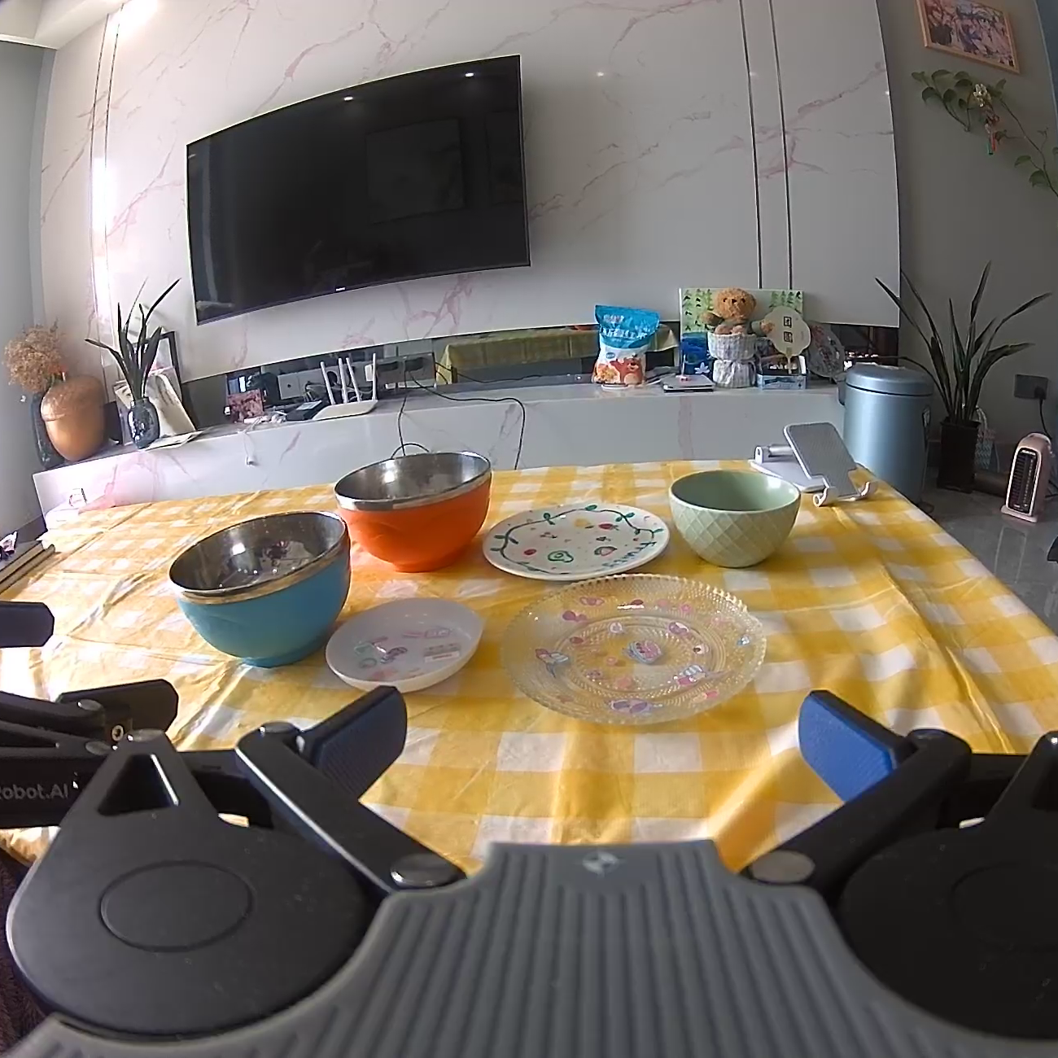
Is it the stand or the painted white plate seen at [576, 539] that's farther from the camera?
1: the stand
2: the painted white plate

1

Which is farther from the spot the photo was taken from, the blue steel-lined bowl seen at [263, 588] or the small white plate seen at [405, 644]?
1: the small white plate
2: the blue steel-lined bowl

1

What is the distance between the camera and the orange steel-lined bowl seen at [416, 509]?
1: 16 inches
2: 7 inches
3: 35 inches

1

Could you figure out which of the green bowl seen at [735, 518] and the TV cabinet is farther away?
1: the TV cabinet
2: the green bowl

1

